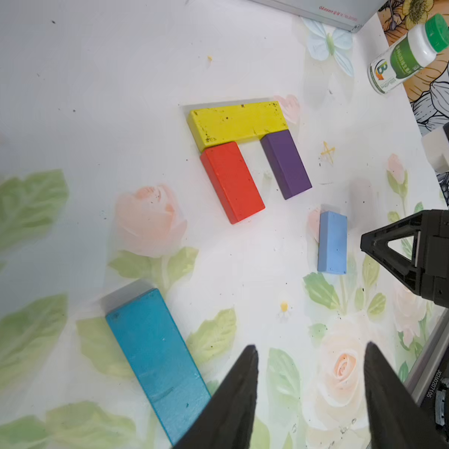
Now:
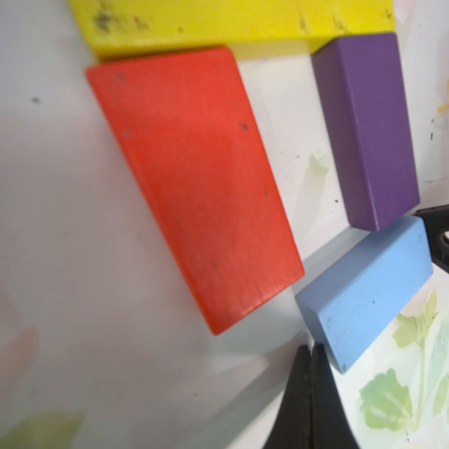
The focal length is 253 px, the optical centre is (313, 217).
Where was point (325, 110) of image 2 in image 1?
[267, 157]
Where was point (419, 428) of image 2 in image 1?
[347, 314]
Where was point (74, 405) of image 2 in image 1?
[195, 248]
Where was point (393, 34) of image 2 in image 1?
[287, 130]
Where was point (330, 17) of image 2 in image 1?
[263, 128]
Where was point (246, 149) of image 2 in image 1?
[242, 168]
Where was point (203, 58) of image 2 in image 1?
[229, 145]
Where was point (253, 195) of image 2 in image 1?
[245, 180]
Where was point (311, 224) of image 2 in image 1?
[268, 199]
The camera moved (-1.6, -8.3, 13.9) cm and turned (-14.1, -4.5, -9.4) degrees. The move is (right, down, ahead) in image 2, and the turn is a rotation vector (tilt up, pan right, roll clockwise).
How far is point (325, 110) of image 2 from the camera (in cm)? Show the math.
Match in image 1: (267, 157)
Lens distortion: small, but non-square pixels can throw off triangulation
Depth by eye ≈ 8.9 cm
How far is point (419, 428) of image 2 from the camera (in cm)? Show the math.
Match in image 1: (347, 314)
Lens distortion: small, but non-square pixels can throw off triangulation
Depth by eye ≈ 15.3 cm
